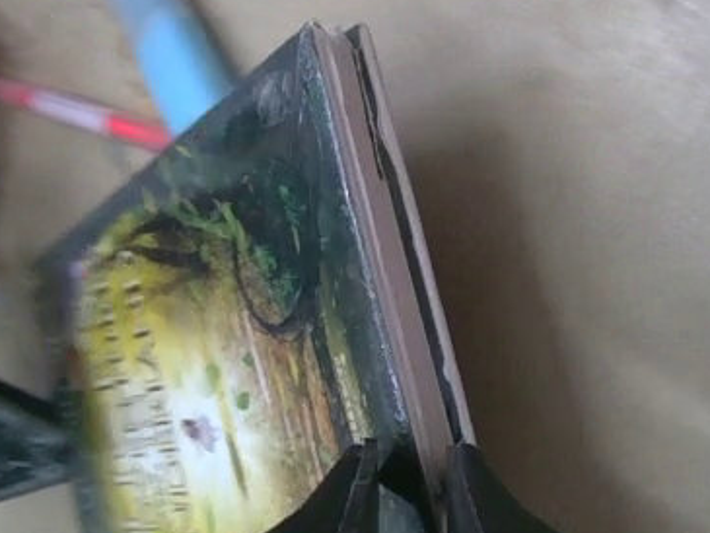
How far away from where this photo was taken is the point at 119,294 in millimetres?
231

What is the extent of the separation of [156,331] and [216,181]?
0.053 m

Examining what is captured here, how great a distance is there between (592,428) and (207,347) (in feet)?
0.292

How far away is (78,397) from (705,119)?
19.6 cm

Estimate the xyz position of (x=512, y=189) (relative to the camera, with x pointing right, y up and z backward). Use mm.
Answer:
(36, 18, -192)

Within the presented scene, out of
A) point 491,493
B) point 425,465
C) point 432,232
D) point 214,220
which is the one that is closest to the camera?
point 491,493

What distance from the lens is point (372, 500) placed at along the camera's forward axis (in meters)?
0.114

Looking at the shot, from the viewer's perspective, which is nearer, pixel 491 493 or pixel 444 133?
pixel 491 493

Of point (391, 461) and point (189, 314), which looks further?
point (189, 314)

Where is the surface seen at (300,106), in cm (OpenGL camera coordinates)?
(-1.0, 2.9, -15.5)

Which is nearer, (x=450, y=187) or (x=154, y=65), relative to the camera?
(x=450, y=187)

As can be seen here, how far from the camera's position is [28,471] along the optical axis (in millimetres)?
261

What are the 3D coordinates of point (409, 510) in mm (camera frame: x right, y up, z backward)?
(9, -41, -143)

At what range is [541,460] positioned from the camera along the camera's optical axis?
194 millimetres

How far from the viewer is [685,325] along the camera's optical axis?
6.56 inches

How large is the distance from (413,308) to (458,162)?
0.065 m

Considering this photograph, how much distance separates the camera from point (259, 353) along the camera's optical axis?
0.588 ft

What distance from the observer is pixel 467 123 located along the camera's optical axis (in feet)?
0.650

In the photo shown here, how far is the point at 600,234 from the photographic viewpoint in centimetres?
17.7

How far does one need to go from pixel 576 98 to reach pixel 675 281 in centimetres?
4.4

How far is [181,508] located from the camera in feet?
0.714

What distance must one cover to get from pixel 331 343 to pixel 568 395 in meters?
0.062

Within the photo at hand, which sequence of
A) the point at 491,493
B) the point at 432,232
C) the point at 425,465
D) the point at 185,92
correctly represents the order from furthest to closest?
the point at 185,92 → the point at 432,232 → the point at 425,465 → the point at 491,493
